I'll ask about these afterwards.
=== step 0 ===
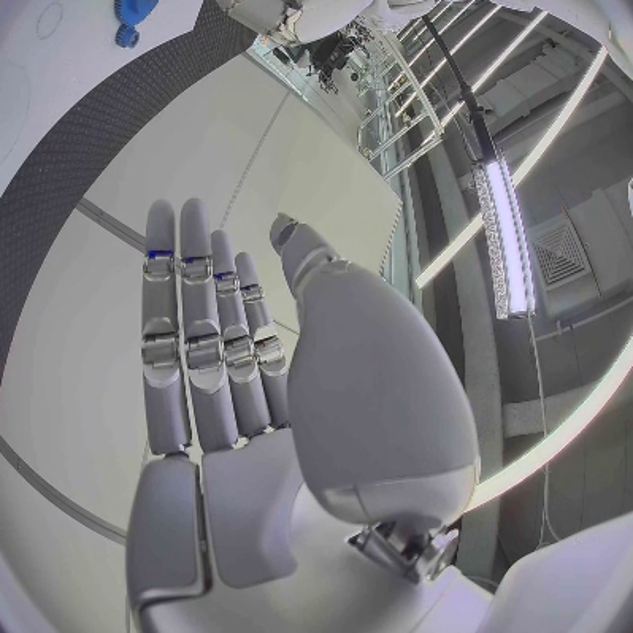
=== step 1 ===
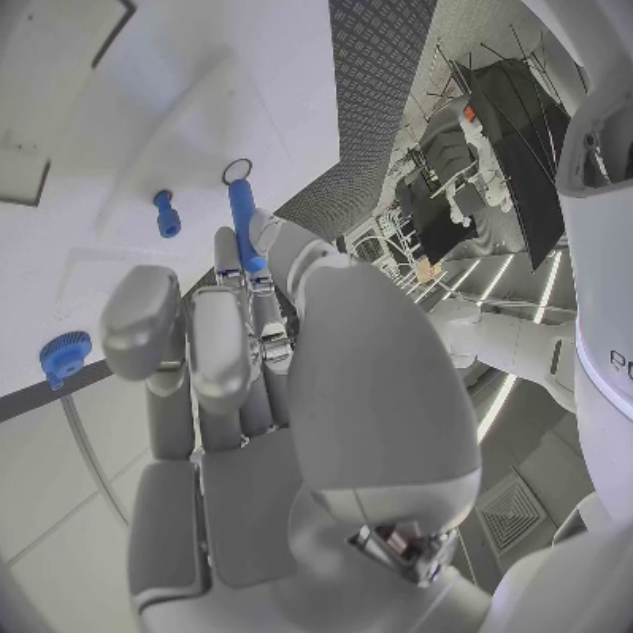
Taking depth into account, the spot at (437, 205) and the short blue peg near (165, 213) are 287.2 cm apart.
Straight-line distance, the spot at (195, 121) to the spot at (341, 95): 10.9 cm.
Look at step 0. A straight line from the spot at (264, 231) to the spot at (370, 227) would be 60.5 cm long.
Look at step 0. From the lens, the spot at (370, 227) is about 116.1 cm away.
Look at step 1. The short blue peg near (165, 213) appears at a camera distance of 9.5 cm.
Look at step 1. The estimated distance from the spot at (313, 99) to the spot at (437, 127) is 158.2 cm.
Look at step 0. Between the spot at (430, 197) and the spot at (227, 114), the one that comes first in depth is the spot at (227, 114).
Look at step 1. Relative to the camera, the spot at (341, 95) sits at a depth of 12.5 cm.
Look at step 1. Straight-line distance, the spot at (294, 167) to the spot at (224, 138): 8.6 cm.
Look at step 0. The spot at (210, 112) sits 70.3 cm from the camera.
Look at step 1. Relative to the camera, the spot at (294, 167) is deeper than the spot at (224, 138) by 7.5 cm.
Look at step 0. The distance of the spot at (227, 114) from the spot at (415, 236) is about 196.6 cm.
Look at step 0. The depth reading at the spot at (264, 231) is 95.7 cm.
